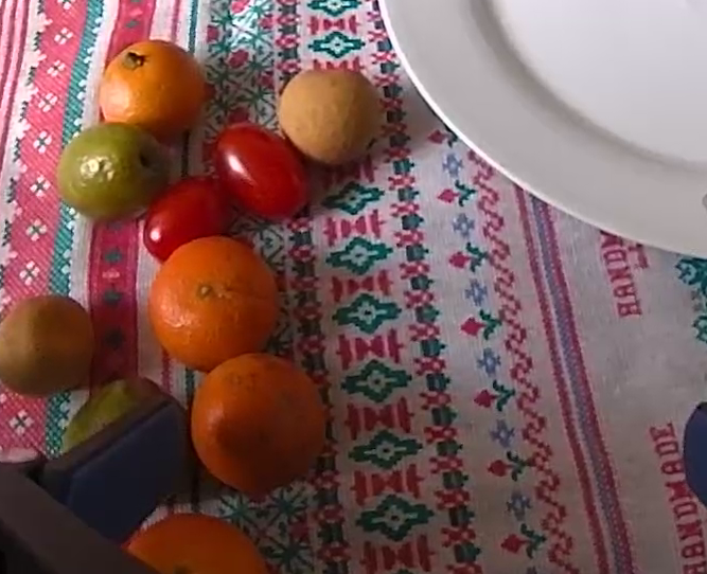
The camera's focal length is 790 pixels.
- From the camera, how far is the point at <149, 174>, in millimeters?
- 209 mm or so.
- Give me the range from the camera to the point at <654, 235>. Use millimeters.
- Maybe 198 mm.
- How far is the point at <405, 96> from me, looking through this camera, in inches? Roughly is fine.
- It's 9 in away.
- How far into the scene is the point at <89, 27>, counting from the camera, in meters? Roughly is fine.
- It's 0.26 m away.
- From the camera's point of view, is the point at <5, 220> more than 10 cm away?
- yep
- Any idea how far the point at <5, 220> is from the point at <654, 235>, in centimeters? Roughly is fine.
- About 19 cm, straight-line.
